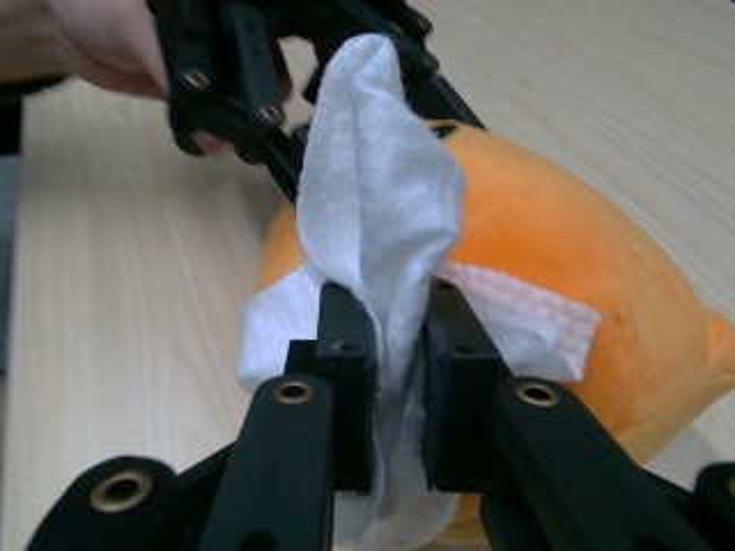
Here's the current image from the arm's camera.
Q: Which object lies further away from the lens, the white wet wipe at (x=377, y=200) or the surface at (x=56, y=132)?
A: surface at (x=56, y=132)
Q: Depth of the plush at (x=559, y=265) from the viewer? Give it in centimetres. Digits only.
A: 10.0
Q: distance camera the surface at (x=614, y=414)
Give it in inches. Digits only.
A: 3.9
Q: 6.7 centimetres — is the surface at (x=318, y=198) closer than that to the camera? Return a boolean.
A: False
